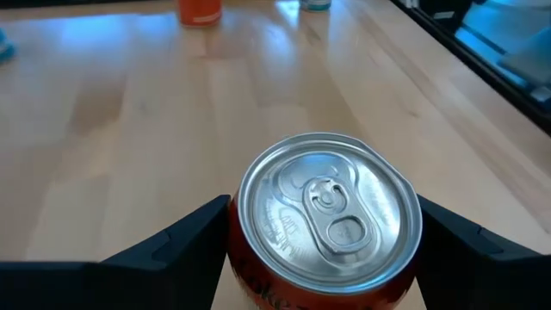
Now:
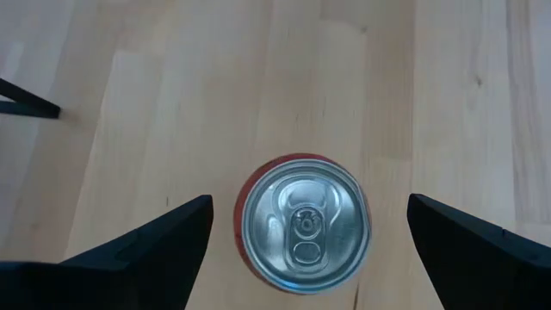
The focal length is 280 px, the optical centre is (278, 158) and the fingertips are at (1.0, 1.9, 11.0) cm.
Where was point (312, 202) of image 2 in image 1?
[321, 175]
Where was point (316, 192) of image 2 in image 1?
[319, 164]
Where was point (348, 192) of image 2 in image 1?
[354, 154]
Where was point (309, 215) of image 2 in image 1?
[324, 187]
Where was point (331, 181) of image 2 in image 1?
[330, 151]
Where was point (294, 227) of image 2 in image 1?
[313, 205]
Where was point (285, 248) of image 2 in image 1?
[316, 238]
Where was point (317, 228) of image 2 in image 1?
[342, 197]
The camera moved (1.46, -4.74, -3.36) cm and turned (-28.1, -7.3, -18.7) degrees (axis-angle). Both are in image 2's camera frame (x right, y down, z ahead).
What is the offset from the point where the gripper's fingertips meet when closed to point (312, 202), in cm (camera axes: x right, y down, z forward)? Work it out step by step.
In image 1: (321, 175)
Lens distortion: small
Without the rotation = (321, 175) rotated by (28.1, 7.3, 18.7) degrees = (379, 52)
Shift in y = 52 − 202 = -150 px
Pixels from centre = 52 − 158 = -106 px
Depth = (focal length × move down − pixels from centre × move ahead) / shift = (280 × (-4.74) − (-106) × (-3.36)) / (-150) = (-1327.2 − 356.16) / (-150) = -1683.36 / (-150) = 11.2 cm
Right of the camera = (x − centre x) × depth / focal length = (312 − 278) × 11.2 / 280 = 1.4 cm
Down from the camera = (y − centre y) × depth / focal length = (202 − 158) × 11.2 / 280 = 1.8 cm
From the fingertips = (right, down, depth) − fingertips = (1.4, 1.8, 11.2) − (1.0, 1.9, 11.0) = (0.4, -0.1, 0.2) cm
Between the fingers? yes
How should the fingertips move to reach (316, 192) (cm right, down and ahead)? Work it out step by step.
In image 1: (319, 164)
Lens distortion: small
Without the rotation = (319, 164) rotated by (28.1, 7.3, 18.7) degrees = (383, 39)
Shift in y = 39 − 192 = -153 px
Pixels from centre = 39 − 158 = -119 px
Depth = (focal length × move down − pixels from centre × move ahead) / shift = (280 × (-4.74) − (-119) × (-3.36)) / (-153) = (-1327.2 − 399.84) / (-153) = -1727.04 / (-153) = 11.3 cm
Right of the camera = (x − centre x) × depth / focal length = (316 − 278) × 11.3 / 280 = 1.5 cm
Down from the camera = (y − centre y) × depth / focal length = (192 − 158) × 11.3 / 280 = 1.4 cm
From the fingertips = (right, down, depth) − fingertips = (1.5, 1.4, 11.3) − (1.0, 1.9, 11.0) = (0.5, -0.5, 0.3) cm
Between the fingers? maybe
